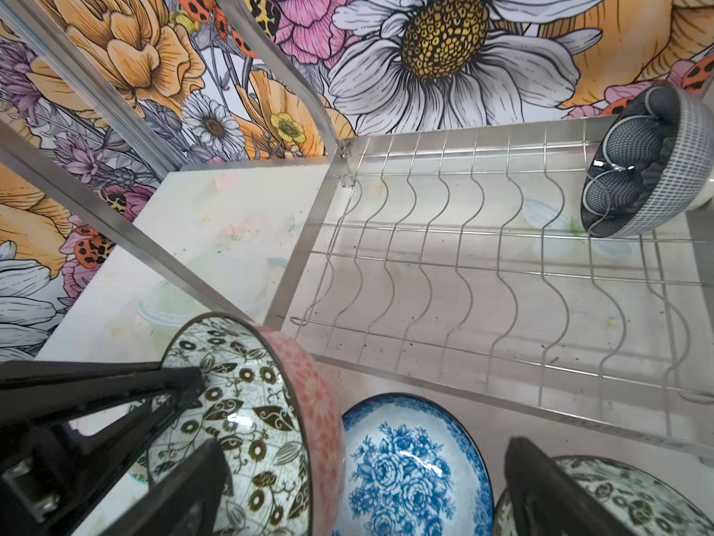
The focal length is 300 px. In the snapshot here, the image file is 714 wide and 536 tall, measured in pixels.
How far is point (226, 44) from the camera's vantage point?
1.518 ft

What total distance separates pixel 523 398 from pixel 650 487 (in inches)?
4.16

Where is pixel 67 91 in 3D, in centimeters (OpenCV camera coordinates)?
(-52.3, -29.8, 57.4)

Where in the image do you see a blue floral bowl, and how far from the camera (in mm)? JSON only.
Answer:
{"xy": [408, 469], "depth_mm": 231}

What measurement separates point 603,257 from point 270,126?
538mm

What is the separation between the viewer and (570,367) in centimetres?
25.7

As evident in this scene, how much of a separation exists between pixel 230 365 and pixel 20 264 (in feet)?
2.012

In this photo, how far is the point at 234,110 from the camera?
1.839 feet

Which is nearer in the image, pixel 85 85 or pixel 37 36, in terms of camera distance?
pixel 37 36

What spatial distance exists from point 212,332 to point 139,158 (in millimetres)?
723

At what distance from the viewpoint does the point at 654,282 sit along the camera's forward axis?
0.814 ft

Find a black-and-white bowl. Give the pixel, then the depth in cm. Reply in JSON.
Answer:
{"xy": [617, 496], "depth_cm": 17.6}

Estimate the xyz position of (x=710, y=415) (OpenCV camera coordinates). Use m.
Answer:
(0.267, 0.103, 0.213)

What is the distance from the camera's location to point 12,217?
20.28 inches

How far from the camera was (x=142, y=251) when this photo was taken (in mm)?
199

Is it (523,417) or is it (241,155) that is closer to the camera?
(523,417)

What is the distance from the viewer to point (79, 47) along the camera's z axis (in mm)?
554

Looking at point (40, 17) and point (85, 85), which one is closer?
point (40, 17)

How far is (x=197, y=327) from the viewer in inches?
5.68
